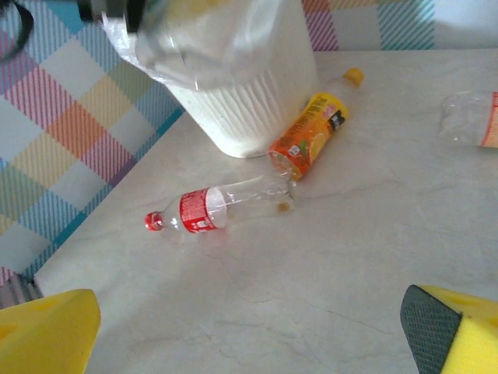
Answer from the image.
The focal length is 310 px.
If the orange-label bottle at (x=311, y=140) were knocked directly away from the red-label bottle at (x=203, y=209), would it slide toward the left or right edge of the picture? right
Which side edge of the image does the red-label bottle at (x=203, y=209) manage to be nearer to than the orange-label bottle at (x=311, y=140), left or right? left
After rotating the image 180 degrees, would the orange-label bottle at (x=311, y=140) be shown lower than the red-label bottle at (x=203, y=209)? yes
